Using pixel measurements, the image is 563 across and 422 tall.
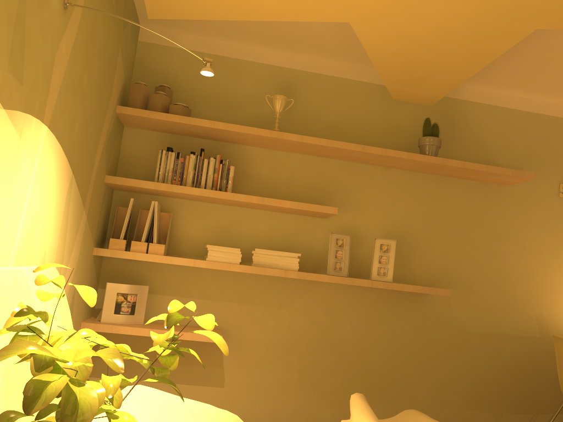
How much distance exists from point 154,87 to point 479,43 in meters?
1.90

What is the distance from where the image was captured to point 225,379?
9.74 ft

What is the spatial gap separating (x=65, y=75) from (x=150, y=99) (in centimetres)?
105

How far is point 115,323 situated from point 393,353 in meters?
1.73

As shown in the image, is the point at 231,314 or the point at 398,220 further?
the point at 398,220

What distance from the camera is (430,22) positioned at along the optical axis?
2.19 meters

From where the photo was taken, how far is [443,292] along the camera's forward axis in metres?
2.94

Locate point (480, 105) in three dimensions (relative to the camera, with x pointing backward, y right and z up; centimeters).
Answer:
(-344, 140, 74)

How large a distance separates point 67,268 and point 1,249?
2.50 feet

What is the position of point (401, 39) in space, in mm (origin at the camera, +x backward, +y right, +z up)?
(-2384, 585, 838)

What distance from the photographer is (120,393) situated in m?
0.75

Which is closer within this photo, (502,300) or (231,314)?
(231,314)

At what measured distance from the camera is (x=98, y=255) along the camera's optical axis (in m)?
2.77

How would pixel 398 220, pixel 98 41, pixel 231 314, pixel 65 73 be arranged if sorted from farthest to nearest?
pixel 398 220
pixel 231 314
pixel 98 41
pixel 65 73

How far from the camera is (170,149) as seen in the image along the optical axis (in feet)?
9.32

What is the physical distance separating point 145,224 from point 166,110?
2.23 ft

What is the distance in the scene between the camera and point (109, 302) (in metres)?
2.68

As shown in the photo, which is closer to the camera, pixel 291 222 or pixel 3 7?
pixel 3 7

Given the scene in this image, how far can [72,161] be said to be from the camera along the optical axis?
2014 millimetres

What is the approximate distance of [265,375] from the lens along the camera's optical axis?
301 centimetres

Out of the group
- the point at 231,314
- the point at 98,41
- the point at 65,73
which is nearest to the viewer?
the point at 65,73

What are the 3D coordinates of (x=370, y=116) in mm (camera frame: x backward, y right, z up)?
(-3293, 603, 637)

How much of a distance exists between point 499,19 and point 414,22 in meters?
0.35
